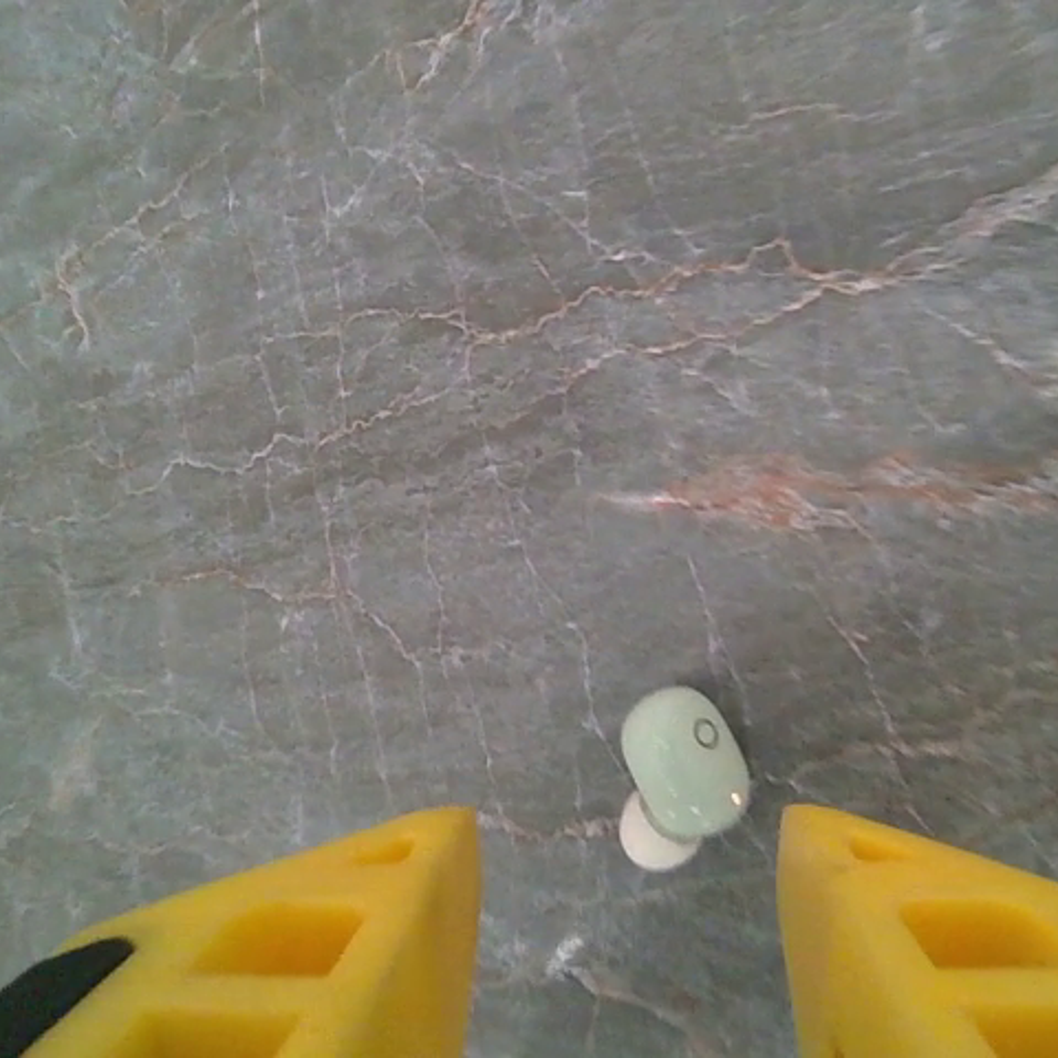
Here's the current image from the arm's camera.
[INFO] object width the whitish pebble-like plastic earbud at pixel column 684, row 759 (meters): 0.016
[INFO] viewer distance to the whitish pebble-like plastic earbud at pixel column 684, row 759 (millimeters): 119
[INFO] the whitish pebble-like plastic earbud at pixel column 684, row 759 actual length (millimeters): 26
